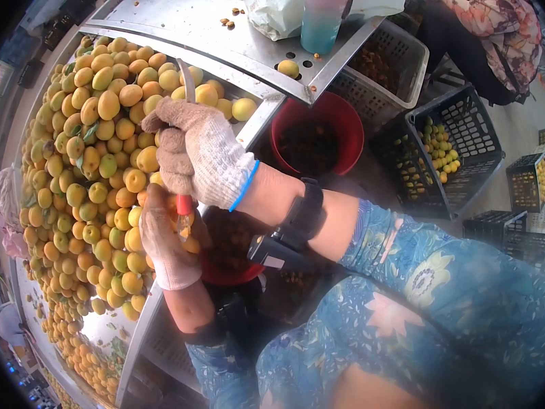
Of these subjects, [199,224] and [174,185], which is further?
[199,224]

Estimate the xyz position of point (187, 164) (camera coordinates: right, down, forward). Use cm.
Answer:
(-8.1, -3.7, 18.6)

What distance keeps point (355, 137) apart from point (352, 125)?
38 mm

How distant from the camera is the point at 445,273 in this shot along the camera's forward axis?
126 mm

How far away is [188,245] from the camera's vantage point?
0.229m

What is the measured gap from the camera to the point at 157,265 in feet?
0.692

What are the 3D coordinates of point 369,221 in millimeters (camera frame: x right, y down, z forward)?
(103, 19, 210)

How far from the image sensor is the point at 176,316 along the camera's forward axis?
0.753ft

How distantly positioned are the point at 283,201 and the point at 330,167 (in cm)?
52.7

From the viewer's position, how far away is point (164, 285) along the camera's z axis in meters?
0.217

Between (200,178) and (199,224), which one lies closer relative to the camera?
(200,178)

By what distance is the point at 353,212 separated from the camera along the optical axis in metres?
0.213

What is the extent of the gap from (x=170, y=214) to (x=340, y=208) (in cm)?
19.1

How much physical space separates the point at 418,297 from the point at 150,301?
41.1cm

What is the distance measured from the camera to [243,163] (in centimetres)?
19.0

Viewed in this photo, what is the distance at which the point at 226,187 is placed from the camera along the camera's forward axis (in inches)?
7.50

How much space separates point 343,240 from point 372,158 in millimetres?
664

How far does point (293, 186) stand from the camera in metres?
0.207

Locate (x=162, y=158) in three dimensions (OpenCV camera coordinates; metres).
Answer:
(-0.114, -0.047, 0.193)

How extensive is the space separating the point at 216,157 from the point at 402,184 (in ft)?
2.457
